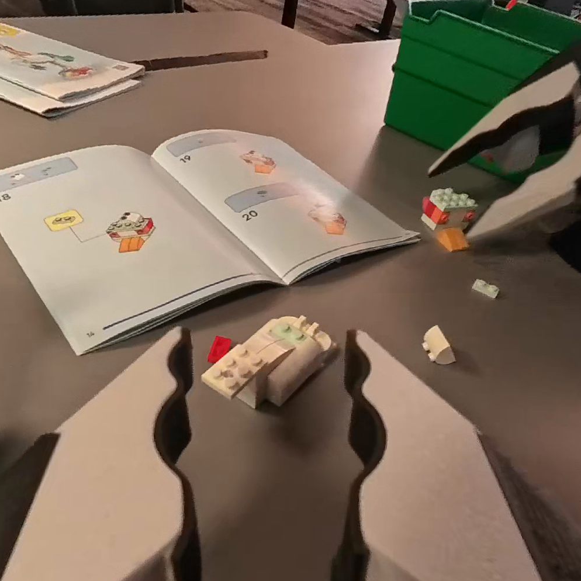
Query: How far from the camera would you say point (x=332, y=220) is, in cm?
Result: Point (x=332, y=220) sits about 34.0cm away.
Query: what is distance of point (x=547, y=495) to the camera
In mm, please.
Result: It's 200mm away.
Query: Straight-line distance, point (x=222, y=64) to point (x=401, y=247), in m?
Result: That's roughly 0.359m.
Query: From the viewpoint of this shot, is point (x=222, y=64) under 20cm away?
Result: Nope.
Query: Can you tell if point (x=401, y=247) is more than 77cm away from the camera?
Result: Nope.
